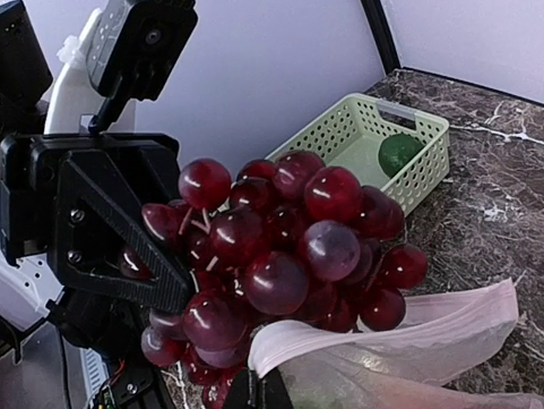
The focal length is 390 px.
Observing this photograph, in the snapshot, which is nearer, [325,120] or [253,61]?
[325,120]

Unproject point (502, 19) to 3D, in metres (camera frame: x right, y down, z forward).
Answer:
(0.382, -0.295, 0.508)

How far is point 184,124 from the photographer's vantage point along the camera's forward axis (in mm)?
662

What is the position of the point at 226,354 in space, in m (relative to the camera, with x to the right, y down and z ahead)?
(-0.016, 0.053, 0.131)

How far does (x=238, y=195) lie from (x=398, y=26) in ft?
2.482

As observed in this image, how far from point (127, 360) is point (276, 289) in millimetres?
483

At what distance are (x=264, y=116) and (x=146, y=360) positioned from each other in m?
0.486

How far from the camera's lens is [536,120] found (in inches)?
19.91

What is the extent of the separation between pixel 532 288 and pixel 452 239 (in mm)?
120

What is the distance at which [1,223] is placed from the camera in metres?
0.154

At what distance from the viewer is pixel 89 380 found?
508 millimetres

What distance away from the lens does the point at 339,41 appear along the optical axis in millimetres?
756

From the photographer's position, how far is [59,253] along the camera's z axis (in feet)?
0.523

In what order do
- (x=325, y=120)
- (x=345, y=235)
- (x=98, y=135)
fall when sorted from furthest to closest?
1. (x=325, y=120)
2. (x=98, y=135)
3. (x=345, y=235)

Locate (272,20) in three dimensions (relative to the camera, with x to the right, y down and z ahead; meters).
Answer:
(0.002, -0.340, 0.665)

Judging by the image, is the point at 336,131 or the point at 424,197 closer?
the point at 424,197

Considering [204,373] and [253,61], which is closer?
[204,373]

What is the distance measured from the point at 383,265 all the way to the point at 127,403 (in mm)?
463

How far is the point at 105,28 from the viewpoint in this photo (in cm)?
13.9

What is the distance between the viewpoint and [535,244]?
38.3 centimetres

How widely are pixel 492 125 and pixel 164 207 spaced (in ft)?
1.883

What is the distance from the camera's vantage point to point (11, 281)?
39.9cm

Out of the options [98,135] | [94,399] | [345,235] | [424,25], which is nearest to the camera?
[345,235]
